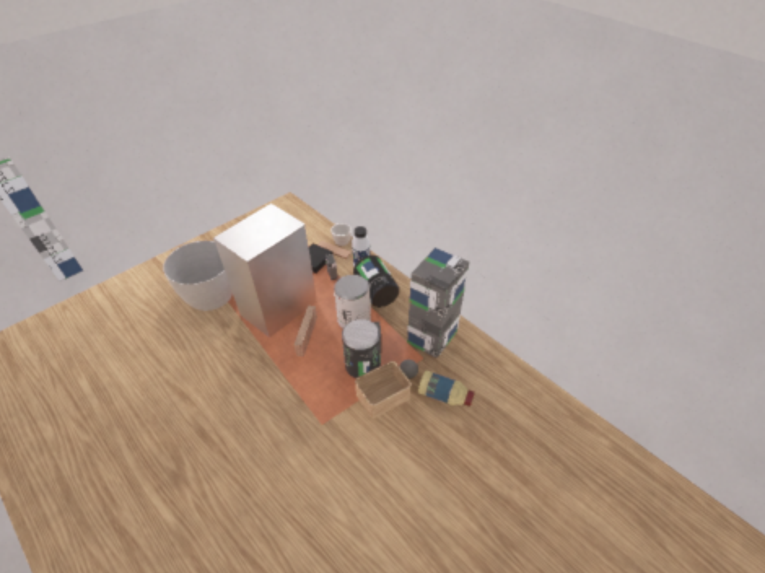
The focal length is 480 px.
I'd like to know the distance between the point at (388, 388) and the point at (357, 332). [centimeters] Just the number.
13.5
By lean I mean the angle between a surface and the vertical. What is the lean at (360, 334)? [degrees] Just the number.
90
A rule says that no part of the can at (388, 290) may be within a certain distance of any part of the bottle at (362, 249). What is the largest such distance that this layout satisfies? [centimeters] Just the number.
2.2
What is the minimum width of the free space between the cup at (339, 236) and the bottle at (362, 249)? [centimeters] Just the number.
6.3
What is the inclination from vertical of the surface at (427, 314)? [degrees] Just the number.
0
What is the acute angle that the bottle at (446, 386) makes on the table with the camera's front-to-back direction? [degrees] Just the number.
66
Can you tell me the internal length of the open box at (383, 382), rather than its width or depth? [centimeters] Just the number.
8.7
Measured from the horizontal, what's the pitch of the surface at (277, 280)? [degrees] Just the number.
90
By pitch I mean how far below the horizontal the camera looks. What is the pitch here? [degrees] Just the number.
45
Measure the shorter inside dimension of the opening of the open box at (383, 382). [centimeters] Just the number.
6.5
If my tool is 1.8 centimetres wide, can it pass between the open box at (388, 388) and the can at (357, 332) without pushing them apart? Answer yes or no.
No.
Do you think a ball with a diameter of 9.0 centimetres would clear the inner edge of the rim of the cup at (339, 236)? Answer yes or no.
No.
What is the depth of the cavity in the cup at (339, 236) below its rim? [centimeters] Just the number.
3.5
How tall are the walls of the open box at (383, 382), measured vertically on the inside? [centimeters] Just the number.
4.4
